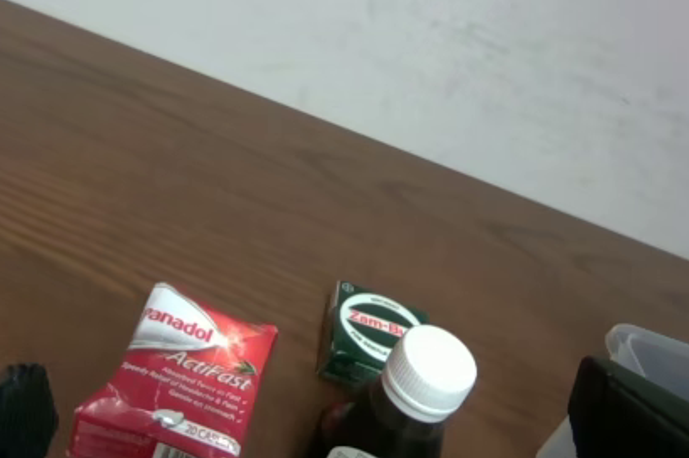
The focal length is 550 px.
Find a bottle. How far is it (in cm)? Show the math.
Pixel: (379, 436)
Endpoints: (346, 402), (438, 452)
Apparent span = √((438 - 346)² + (452 - 402)²) = 105 px
True span ≈ 3.9 cm
Distance = focal length × true span / apparent span = 550 × 3.9 / 105 = 20.4 cm
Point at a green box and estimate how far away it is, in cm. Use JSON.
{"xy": [368, 319], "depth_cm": 33.5}
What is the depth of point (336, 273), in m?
0.403
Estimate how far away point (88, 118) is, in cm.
47.4
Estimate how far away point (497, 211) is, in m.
0.579
